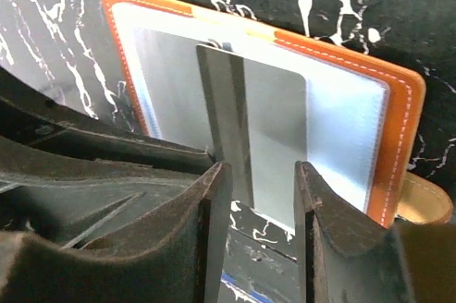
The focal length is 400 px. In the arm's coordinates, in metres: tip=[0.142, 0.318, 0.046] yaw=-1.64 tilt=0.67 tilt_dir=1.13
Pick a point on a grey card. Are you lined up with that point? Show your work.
Grey card: pixel (254, 90)
Where the gripper would land if lowered vertically: (295, 137)
Error right in the image ~ -0.019 m
Error up in the image ~ 0.016 m
Image right, in the arm's axes = (cos(yaw), sin(yaw)) = (cos(-1.64), sin(-1.64)) = (-0.069, -0.998)
Image up, in the arm's axes = (-sin(yaw), cos(yaw)) = (0.998, -0.069)
Move = error right * image right + error up * image up = -0.019 * (-0.069, -0.998) + 0.016 * (0.998, -0.069) = (0.017, 0.018) m
Goal = tip + move = (0.142, 0.318) + (0.017, 0.018) = (0.159, 0.336) m
Distance to move = sqrt(0.017**2 + 0.018**2) = 0.025 m
Lined up (within 0.02 m)? 0.025 >= 0.02, so no
